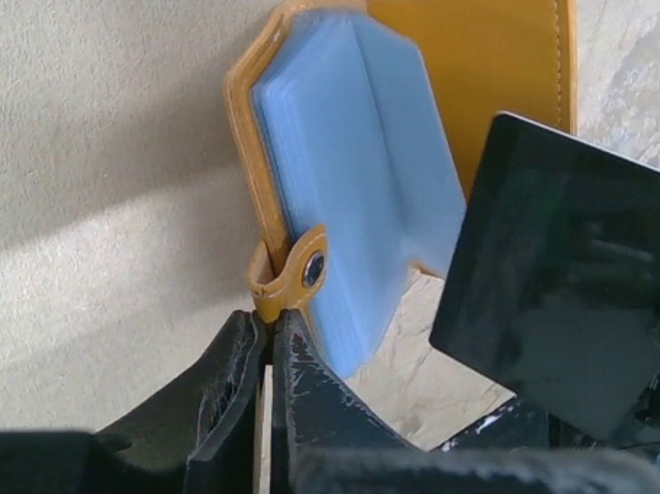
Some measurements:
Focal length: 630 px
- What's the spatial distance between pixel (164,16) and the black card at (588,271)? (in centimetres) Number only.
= 12.8
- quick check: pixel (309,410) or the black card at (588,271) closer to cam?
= pixel (309,410)
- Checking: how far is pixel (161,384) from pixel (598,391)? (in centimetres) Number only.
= 13.5
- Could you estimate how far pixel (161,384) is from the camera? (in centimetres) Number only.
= 21.1
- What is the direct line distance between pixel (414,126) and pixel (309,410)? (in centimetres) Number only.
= 10.5
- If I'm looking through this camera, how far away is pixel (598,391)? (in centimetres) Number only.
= 15.7
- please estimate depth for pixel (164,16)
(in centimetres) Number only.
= 16.8
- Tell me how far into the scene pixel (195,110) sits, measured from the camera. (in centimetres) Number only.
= 18.3
